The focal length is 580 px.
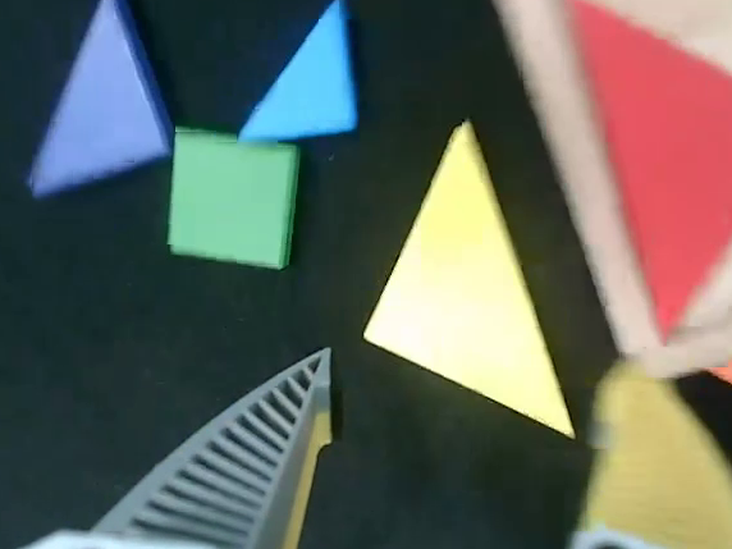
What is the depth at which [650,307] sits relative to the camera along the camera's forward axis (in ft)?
0.536

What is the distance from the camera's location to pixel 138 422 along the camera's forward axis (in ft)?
0.633

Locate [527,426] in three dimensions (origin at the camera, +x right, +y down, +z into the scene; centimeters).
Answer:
(5.0, 4.7, 18.0)

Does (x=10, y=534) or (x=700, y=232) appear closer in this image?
(x=700, y=232)

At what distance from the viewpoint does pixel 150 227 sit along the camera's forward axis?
0.179m

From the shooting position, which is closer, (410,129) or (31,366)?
(410,129)

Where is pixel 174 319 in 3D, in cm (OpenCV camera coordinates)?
(-6.0, 1.4, 18.4)

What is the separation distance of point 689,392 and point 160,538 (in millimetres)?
156

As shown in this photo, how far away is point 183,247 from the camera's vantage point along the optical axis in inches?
6.68

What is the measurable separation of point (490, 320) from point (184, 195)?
96 mm

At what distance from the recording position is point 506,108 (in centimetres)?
16.2

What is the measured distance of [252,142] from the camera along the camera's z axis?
0.163 meters

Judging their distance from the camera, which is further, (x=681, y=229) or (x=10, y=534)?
(x=10, y=534)

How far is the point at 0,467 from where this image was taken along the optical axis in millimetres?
202

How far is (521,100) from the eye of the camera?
16.1 centimetres

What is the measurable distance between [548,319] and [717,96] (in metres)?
0.073

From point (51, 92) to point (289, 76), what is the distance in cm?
7.3

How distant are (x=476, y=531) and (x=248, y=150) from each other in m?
0.139

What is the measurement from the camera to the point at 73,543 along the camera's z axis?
70 mm

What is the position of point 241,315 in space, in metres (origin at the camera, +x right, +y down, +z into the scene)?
(-0.039, 0.013, 0.181)

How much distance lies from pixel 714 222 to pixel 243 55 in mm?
137
